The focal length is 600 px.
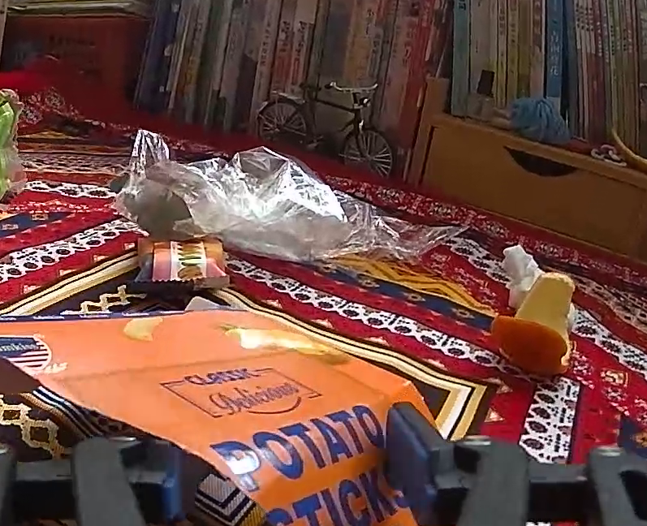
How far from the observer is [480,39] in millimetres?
606

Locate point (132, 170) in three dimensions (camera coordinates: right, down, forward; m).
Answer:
(-0.121, -0.059, 0.370)

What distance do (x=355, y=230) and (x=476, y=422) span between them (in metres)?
0.157

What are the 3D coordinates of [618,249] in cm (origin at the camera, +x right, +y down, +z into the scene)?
(29.3, -1.4, 55.3)

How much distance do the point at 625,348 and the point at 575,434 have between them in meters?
0.125

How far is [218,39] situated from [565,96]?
15.87 inches

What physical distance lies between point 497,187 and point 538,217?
5.2 centimetres

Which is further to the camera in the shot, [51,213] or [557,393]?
[51,213]

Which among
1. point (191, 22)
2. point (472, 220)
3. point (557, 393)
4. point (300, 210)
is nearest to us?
point (557, 393)

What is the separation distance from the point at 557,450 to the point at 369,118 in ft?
1.482

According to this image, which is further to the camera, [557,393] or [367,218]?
[367,218]

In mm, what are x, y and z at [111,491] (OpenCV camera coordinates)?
(-29, 32, 76)

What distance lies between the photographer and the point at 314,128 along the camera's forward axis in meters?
0.650

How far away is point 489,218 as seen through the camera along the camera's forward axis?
554 millimetres

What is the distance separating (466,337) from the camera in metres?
0.335

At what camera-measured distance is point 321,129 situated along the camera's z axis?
0.647 metres

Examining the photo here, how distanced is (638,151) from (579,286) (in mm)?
226

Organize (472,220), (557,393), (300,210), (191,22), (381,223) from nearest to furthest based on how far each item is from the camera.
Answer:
(557,393), (300,210), (381,223), (472,220), (191,22)

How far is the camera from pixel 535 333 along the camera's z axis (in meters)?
0.295

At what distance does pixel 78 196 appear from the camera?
0.441 m

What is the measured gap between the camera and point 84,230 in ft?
1.262

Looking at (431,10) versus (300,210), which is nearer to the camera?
(300,210)

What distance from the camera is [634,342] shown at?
0.369 m
